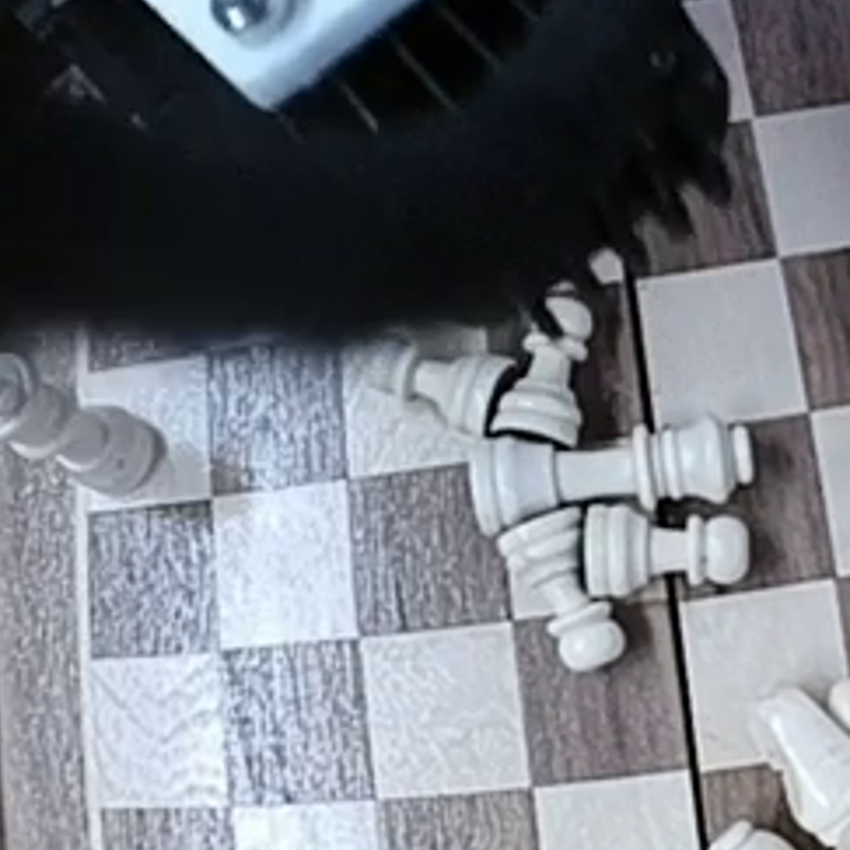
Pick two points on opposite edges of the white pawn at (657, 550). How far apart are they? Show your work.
True size: about 2.9 cm
Endpoints: (585, 550), (750, 550)
Apparent size = 750 - 585 = 165 px
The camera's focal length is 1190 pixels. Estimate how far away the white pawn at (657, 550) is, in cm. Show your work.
Depth = focal length * true size / apparent size = 1190 * 2.9 / 165 = 20.9 cm
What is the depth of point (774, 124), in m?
0.233
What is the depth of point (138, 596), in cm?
22.2
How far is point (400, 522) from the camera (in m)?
0.219
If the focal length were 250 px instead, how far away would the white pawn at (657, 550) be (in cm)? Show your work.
Depth = focal length * true size / apparent size = 250 * 2.9 / 165 = 4.4 cm
